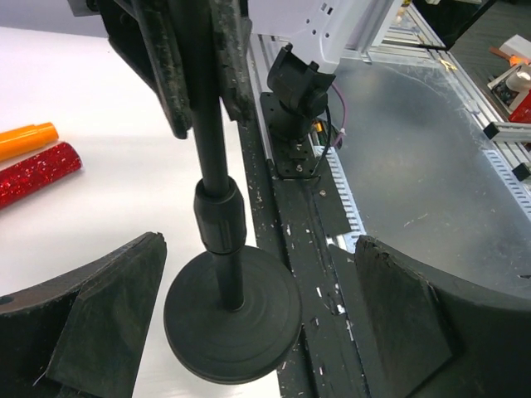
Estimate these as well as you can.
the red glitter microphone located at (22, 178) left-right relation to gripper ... Left
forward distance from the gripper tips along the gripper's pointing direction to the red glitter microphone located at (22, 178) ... 19cm
